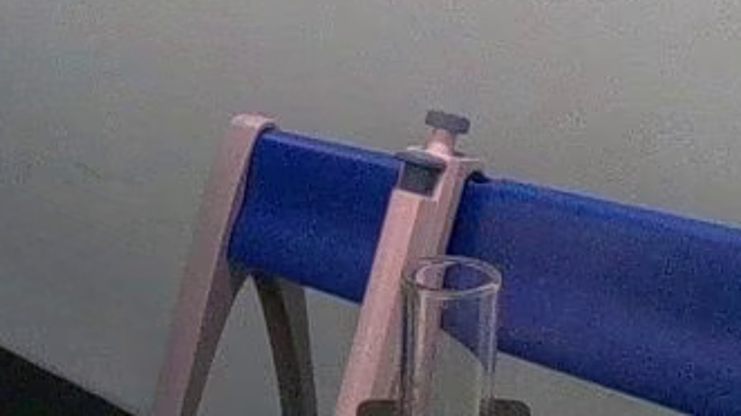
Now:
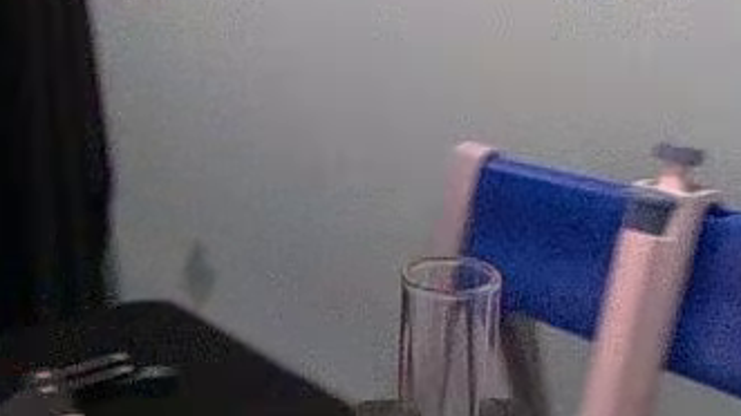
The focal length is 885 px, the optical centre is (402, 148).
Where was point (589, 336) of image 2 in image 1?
[358, 299]
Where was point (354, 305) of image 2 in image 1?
[117, 296]
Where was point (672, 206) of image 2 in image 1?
[441, 168]
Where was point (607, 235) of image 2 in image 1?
[377, 203]
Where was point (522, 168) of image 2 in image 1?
[298, 139]
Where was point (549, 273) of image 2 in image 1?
[321, 242]
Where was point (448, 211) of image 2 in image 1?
[222, 183]
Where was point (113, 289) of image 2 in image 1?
out of view
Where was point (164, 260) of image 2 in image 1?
out of view
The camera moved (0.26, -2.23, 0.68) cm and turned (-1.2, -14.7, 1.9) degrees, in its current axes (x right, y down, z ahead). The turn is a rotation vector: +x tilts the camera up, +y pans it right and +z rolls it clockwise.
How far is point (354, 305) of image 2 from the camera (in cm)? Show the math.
Match in image 1: (117, 296)
Lens distortion: small
With the camera's turn undone = (117, 296) rotated by (1.2, 14.7, -1.9) degrees = (358, 276)
Parallax in y = 276 − 305 = -29 px
Pixels from centre = 276 − 148 = 128 px
Depth = (focal length × move down − pixels from centre × move ahead) ÷ parallax = (885 × (-2.23) − 128 × 0.68) ÷ (-29) = (-1973.55 − 87.04) ÷ (-29) = -2060.59 ÷ (-29) = 71.1 cm
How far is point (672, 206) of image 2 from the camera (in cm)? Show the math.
Match in image 1: (441, 168)
Lens distortion: small
With the camera's turn undone = (441, 168) rotated by (1.2, 14.7, -1.9) degrees = (677, 145)
Parallax in y = 145 − 206 = -61 px
Pixels from centre = 145 − 148 = -3 px
Depth = (focal length × move down − pixels from centre × move ahead) ÷ parallax = (885 × (-2.23) − (-3) × 0.68) ÷ (-61) = (-1973.55 − (-2.04)) ÷ (-61) = -1971.51 ÷ (-61) = 32.3 cm
